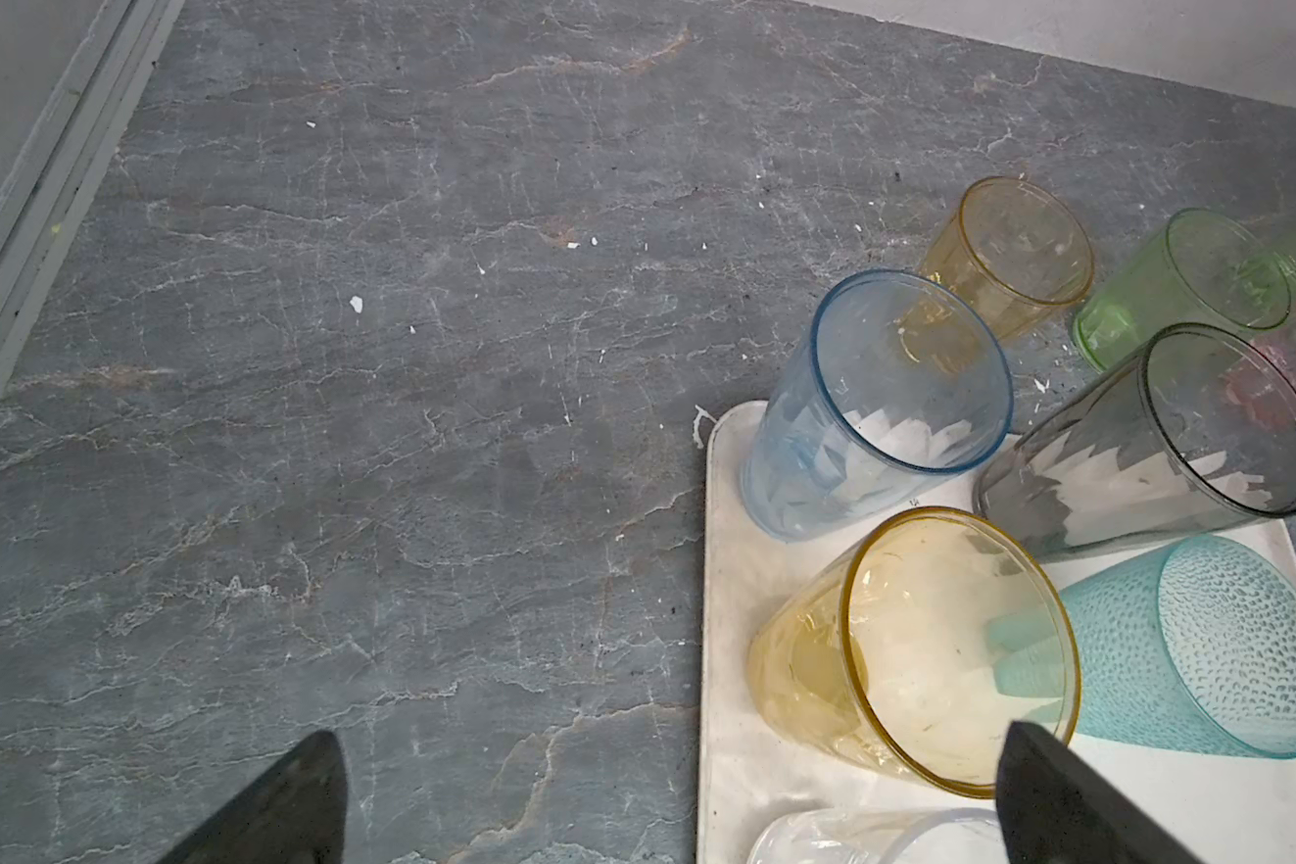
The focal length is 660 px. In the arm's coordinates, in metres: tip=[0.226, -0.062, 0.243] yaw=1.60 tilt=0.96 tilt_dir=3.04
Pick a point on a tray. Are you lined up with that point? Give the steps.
Tray: at (1286, 829)
Where the gripper would land if it went straight down: (575, 768)
Offset right in the image: about 0.379 m
Offset up in the image: about -0.031 m
Image right, in the arm's axes = (cos(yaw), sin(yaw)) = (cos(1.60), sin(1.60)) = (-0.029, 1.000)
Image up, in the arm's axes = (-sin(yaw), cos(yaw)) = (-1.000, -0.029)
Move = offset right * image right + offset up * image up = 0.379 * (-0.029, 1.000) + (-0.031) * (-1.000, -0.029) = (0.020, 0.380) m
New position = tip + move = (0.226, -0.062) + (0.020, 0.380) = (0.246, 0.318) m
Distance to move = sqrt(0.020^2 + 0.380^2) = 0.381 m
Lined up (within 0.02 m)? 0.381 >= 0.02, so no
